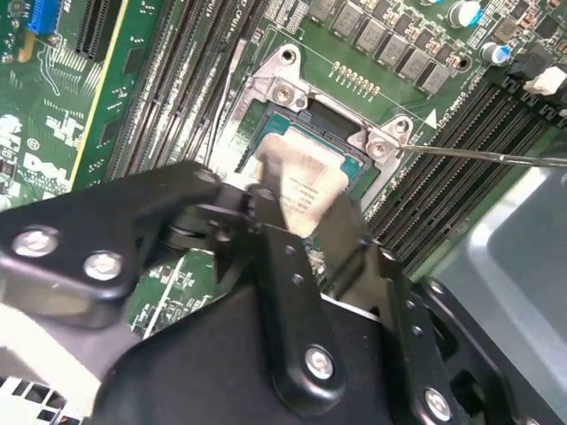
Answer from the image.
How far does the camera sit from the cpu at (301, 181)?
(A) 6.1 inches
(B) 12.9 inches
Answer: (A) 6.1 inches
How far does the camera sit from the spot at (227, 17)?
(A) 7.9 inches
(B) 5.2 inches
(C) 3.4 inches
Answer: (B) 5.2 inches
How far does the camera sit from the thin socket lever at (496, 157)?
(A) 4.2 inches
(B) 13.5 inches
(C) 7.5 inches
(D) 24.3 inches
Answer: (A) 4.2 inches
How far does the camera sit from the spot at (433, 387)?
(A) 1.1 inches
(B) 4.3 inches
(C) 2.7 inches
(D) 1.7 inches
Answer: (C) 2.7 inches
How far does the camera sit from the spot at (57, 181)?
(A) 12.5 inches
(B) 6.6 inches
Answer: (B) 6.6 inches
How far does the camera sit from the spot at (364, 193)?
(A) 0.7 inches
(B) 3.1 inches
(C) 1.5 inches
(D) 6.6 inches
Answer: (D) 6.6 inches
